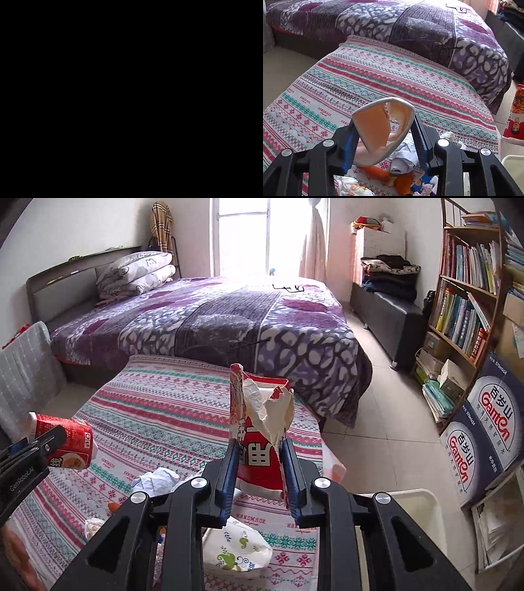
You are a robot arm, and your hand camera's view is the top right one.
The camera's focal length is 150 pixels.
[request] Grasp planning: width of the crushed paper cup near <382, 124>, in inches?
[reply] 1.4in
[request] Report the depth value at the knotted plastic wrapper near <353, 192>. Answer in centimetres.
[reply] 17.4cm
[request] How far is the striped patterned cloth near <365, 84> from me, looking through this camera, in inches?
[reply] 15.9in
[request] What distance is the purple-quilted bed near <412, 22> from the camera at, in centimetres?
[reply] 56.9cm
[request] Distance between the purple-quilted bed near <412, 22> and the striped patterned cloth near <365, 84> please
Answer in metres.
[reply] 0.344m
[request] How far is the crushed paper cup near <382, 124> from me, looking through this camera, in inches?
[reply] 4.0in
